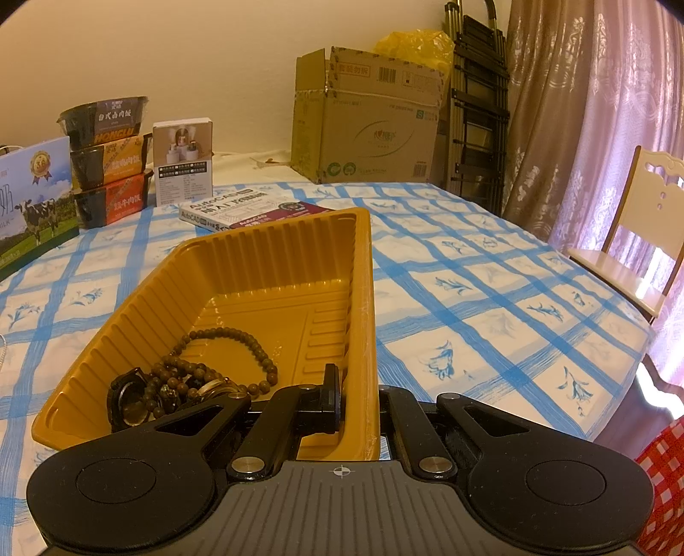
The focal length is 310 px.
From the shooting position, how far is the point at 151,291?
0.231 m

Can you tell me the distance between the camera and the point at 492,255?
541 mm

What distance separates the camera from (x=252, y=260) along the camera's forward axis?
29.2 cm

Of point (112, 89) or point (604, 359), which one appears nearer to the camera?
point (604, 359)

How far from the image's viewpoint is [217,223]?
483mm

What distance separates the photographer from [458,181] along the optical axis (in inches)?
56.81

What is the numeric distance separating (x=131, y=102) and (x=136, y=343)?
0.551 metres

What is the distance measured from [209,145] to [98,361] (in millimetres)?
574

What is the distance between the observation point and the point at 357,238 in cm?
22.4

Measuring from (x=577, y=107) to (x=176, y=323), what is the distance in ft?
5.780

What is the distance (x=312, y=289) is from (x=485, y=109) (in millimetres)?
1622

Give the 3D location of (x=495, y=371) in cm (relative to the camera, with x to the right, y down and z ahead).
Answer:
(15.2, 7.4, 28.2)

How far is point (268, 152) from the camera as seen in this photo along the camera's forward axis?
113.8cm

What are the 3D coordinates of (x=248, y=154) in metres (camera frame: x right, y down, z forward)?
(-0.355, -0.544, 1.115)

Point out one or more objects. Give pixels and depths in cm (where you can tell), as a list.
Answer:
- curtain [599, 107]
- black wristwatch [128, 398]: 16.2 cm
- pale chair [641, 240]
- cardboard box [368, 120]: 79.0 cm

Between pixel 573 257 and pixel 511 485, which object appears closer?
pixel 511 485

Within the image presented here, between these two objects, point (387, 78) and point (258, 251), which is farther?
point (387, 78)

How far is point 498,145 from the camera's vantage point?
147.5cm
